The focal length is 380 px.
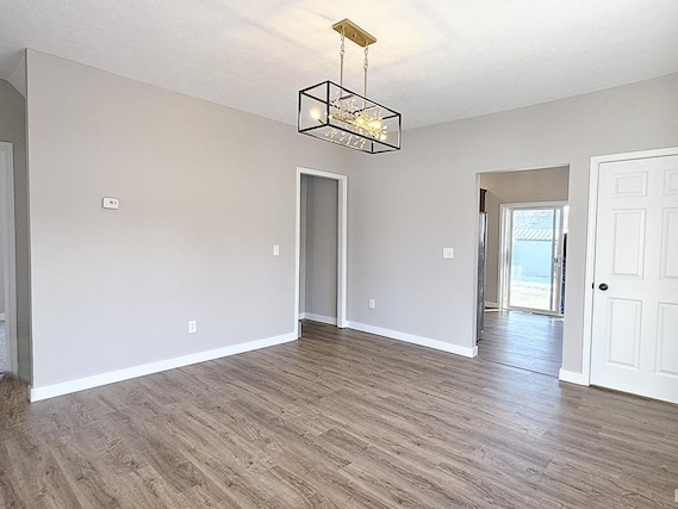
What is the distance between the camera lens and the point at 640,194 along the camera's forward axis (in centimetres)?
328

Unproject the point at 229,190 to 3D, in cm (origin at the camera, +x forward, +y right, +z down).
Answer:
(429, -122, -72)

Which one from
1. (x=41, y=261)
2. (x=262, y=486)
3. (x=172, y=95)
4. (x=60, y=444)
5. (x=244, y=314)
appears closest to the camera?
(x=262, y=486)

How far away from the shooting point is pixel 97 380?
342 centimetres

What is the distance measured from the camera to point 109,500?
1.99 metres

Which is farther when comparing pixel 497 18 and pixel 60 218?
pixel 60 218

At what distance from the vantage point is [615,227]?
3.42 meters

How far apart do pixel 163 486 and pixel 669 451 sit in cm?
312

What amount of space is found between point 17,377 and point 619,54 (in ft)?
19.2

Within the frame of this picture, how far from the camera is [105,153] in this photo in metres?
3.39

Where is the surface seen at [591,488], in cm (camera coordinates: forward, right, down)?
(208, 139, 128)

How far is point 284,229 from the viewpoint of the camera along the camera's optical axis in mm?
4878

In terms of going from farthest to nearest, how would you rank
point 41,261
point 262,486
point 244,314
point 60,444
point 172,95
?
point 244,314
point 172,95
point 41,261
point 60,444
point 262,486

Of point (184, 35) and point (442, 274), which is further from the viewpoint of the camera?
point (442, 274)

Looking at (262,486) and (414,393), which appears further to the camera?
(414,393)

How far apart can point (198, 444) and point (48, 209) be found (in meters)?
2.22

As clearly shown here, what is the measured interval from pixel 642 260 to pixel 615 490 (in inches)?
82.1

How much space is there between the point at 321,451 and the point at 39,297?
254 centimetres

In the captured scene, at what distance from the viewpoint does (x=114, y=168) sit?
346 cm

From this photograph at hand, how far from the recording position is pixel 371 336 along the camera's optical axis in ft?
17.3

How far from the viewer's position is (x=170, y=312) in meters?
3.90

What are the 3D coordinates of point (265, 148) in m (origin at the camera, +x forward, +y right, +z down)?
(4.60, -0.88, -1.28)

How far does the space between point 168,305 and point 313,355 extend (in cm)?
166
